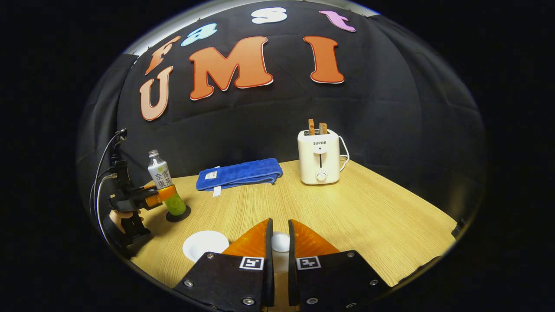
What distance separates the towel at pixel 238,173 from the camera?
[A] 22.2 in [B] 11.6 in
[A]
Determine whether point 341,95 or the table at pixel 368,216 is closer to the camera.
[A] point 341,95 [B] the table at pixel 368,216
[B]
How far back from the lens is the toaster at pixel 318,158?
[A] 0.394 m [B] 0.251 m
[A]
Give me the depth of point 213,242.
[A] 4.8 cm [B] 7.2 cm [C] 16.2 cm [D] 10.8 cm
[C]
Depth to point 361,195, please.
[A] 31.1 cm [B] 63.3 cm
[A]
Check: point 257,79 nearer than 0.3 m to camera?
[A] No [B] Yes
[A]
